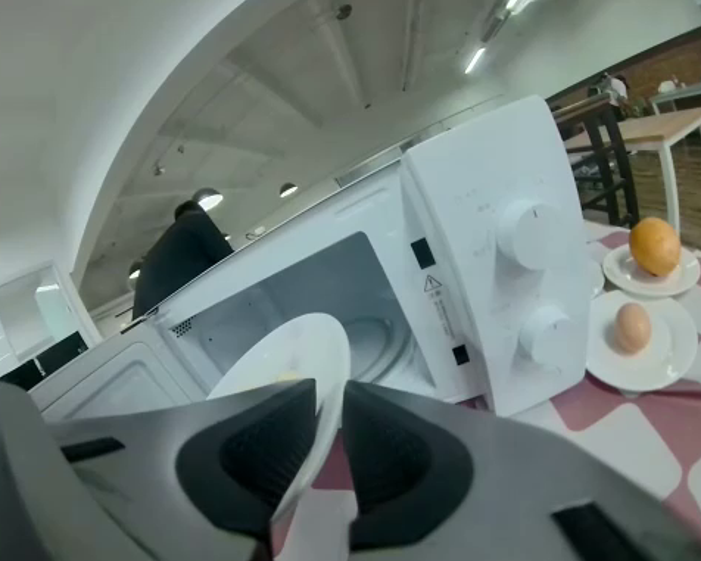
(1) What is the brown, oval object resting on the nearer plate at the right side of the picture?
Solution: It is an egg.
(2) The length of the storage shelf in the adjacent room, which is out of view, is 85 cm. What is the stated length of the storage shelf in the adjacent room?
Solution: The stated length of the storage shelf is 85 cm.
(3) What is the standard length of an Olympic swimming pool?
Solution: An Olympic swimming pool has a standard length of 50 metres.
(4) Of the point at [337, 86] and the plate @ [286, 357], which is a longer way from the camera?
Solution: The point at [337, 86].
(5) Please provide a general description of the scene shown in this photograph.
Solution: A gripper holds a white plate in front of an open white microwave, which stands on a table with a pink and white patterned covering. To the right, an egg and a round orange item rest on white plates. A person in dark clothing, hanging lamps and further furniture are visible in the background of the room.
